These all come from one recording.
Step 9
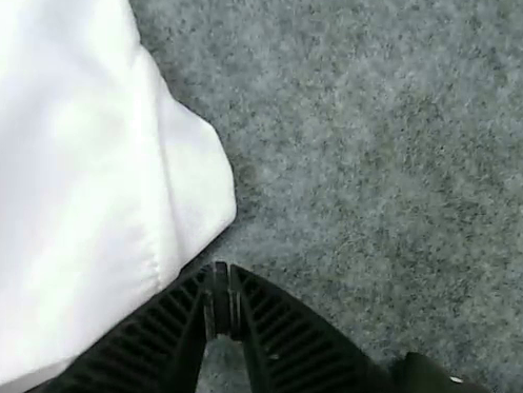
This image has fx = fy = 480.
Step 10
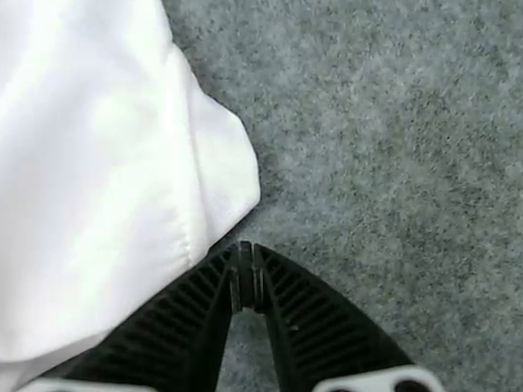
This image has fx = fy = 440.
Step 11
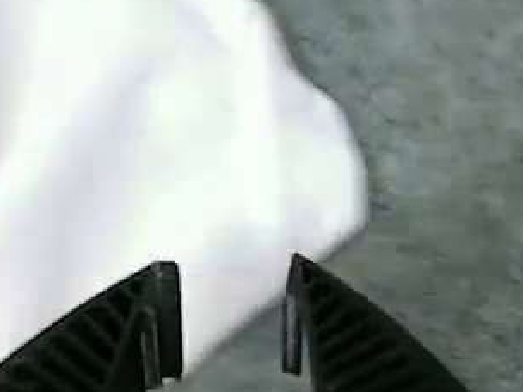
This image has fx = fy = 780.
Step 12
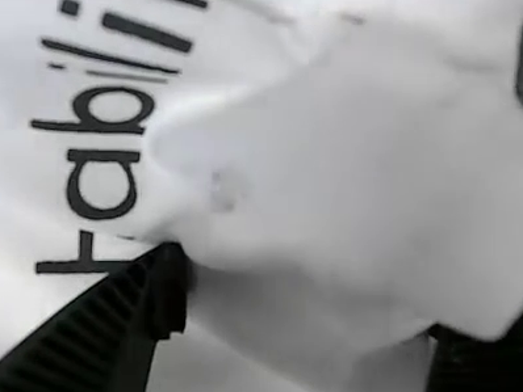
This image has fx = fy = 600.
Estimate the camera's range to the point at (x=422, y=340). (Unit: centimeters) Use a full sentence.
From the look of it, the point at (x=422, y=340) is 11.9 centimetres from the camera.
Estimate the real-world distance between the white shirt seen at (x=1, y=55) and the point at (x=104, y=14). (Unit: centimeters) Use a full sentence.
The straight-line distance between the white shirt seen at (x=1, y=55) and the point at (x=104, y=14) is 2.1 centimetres.
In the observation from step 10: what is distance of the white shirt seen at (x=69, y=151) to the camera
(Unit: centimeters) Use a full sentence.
Relative to the camera, the white shirt seen at (x=69, y=151) sits at a depth of 13.0 centimetres.
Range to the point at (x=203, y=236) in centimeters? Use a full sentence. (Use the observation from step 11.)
The photo places the point at (x=203, y=236) at a depth of 18.5 centimetres.
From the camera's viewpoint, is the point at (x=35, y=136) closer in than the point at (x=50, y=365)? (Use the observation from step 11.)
nope
